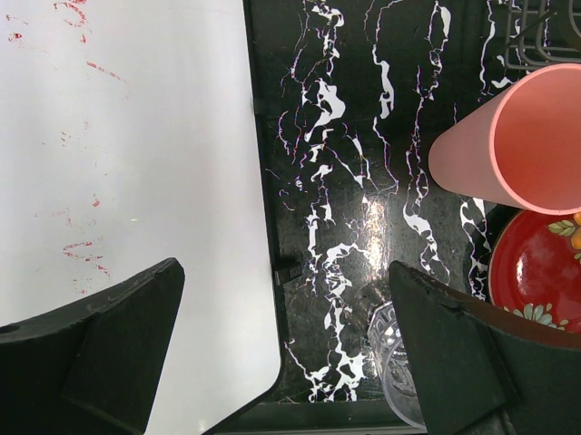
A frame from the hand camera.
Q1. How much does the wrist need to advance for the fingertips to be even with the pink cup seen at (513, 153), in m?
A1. 0.155 m.

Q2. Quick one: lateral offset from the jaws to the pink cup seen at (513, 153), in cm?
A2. 18.9 cm to the right.

